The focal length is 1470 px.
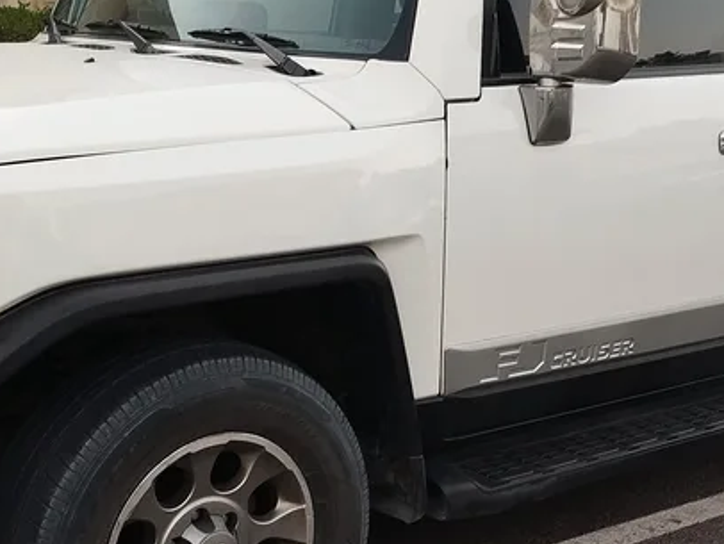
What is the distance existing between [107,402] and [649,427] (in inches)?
67.1

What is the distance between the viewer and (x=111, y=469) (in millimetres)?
2884

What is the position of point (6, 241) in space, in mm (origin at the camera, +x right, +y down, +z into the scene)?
(-669, -56, 2766)

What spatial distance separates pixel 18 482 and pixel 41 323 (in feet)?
1.12

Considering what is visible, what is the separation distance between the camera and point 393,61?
340 cm

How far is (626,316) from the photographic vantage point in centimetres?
384

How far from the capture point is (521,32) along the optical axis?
11.7 ft

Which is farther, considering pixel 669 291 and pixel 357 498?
pixel 669 291

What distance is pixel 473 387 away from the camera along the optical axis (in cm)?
356

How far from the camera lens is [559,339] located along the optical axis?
12.1 ft

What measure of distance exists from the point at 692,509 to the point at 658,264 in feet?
3.87

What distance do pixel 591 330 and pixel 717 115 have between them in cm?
68

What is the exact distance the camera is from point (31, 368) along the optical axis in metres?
3.09

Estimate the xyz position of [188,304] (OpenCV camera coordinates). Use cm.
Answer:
(-35, 7, 298)

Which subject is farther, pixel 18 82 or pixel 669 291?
pixel 669 291

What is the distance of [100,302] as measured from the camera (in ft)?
9.38

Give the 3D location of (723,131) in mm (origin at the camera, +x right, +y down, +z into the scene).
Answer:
(958, -372, 3922)

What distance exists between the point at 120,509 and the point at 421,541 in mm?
1592

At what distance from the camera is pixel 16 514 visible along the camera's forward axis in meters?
2.88

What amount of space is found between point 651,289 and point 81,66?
61.7 inches
